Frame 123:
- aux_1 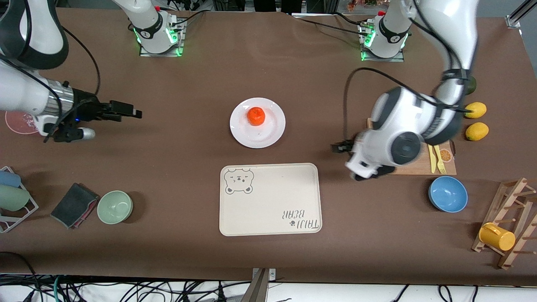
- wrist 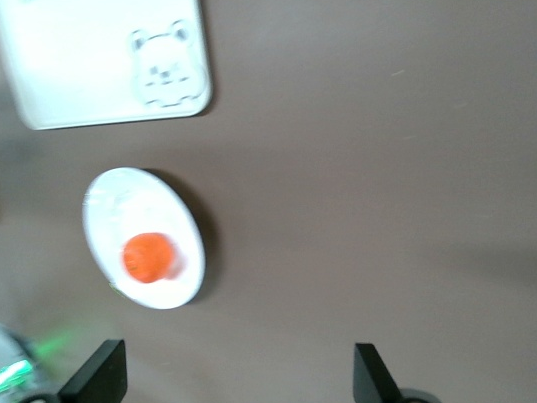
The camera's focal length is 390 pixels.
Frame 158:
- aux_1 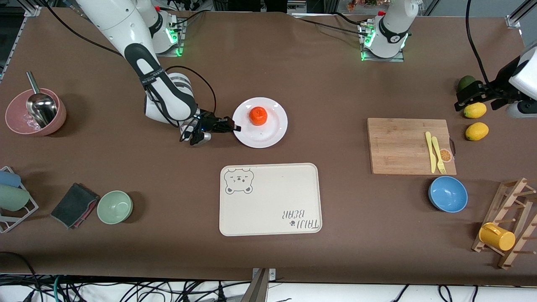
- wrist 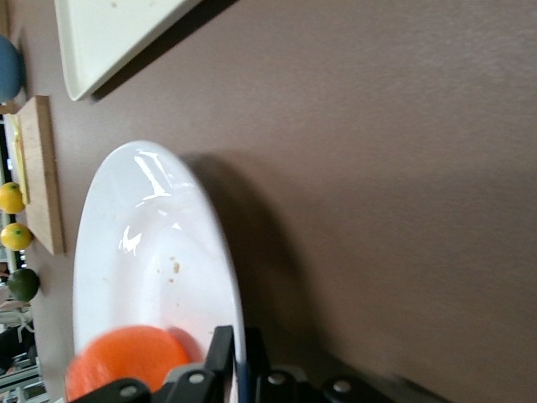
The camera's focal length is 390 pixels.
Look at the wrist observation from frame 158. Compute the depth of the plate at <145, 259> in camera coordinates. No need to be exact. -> 25 cm
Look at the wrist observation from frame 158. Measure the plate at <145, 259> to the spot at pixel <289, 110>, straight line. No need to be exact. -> 15 cm
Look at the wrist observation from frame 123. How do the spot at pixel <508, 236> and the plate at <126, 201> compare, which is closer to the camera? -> The spot at pixel <508, 236>
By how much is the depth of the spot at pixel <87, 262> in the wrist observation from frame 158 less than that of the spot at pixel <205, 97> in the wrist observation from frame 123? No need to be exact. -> 20 cm
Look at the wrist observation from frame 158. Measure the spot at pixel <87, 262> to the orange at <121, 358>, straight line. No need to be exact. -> 10 cm
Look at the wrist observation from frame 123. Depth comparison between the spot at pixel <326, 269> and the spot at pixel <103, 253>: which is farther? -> The spot at pixel <103, 253>
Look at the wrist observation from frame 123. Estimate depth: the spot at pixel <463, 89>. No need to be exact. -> 36 cm
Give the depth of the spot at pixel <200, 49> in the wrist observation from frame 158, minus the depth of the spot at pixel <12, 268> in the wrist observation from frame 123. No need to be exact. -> -65 cm
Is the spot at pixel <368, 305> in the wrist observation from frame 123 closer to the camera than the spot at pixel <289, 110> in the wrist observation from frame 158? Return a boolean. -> False
